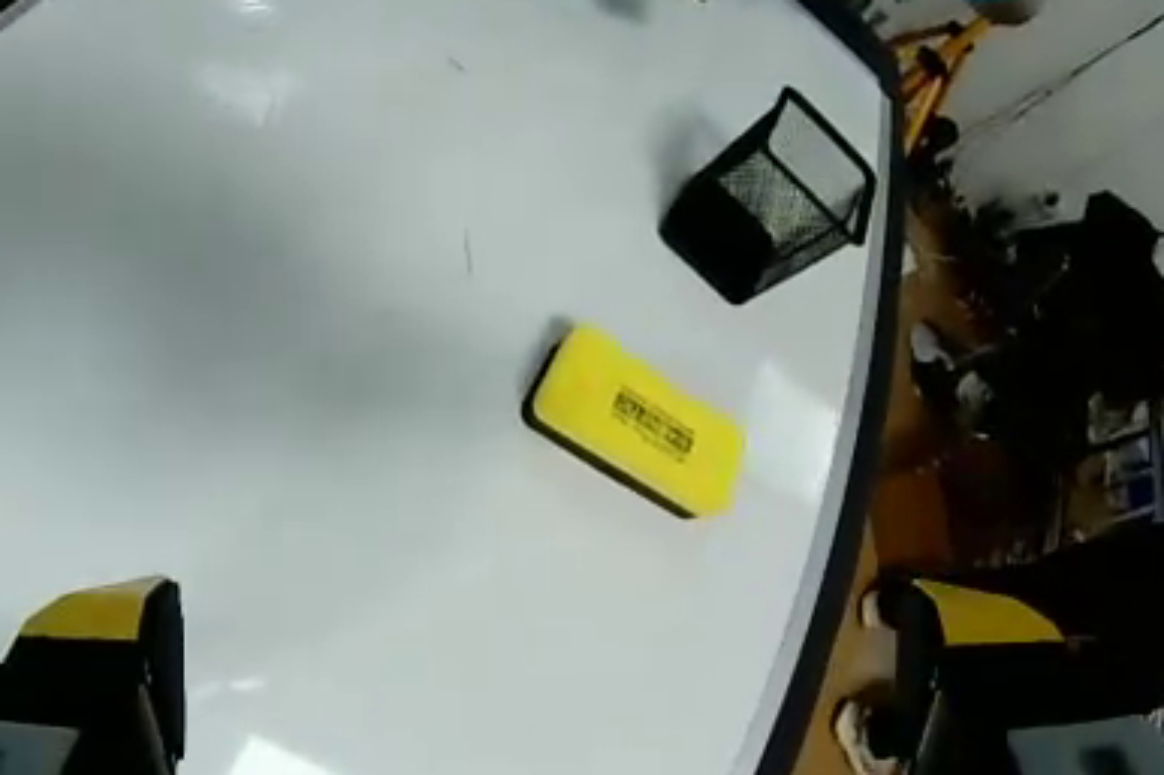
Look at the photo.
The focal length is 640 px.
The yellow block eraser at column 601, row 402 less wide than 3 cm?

No

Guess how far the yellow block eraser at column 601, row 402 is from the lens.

Estimated at 0.284 m.

